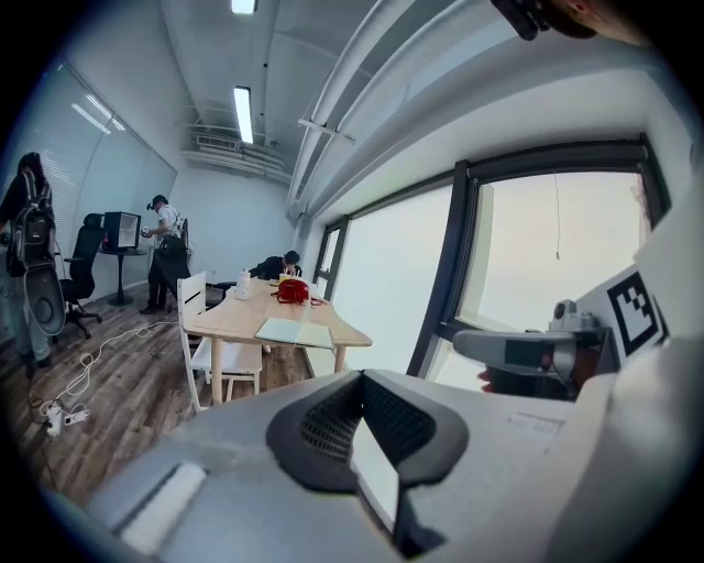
**Question:** In this picture, how far from the camera is the surface at (348,363)?
**Answer:** The camera is 164 cm from the surface at (348,363).

**Question:** Of the surface at (345,262) and the surface at (378,142), which is a longer way from the camera?
**Answer:** The surface at (345,262) is deeper.

**Question:** Does the camera see the surface at (395,268) at a greater distance than the surface at (455,157)? True or false?
**Answer:** True.

